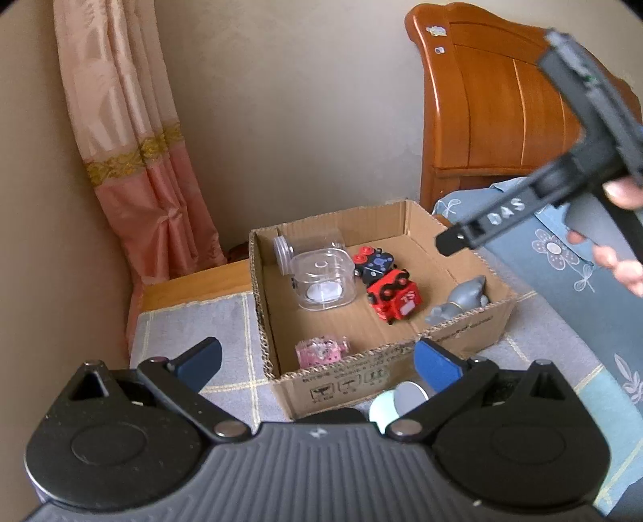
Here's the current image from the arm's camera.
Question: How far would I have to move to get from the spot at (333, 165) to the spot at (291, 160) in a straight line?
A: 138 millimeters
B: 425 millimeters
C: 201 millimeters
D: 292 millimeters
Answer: A

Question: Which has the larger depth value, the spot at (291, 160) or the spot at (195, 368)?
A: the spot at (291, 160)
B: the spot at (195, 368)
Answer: A

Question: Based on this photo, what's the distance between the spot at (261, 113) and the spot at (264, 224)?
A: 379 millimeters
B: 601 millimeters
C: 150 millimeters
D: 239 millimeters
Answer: A

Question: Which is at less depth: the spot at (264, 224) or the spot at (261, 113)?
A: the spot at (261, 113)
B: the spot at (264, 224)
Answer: A

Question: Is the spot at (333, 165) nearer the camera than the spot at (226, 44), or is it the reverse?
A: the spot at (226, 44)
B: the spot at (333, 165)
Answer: A

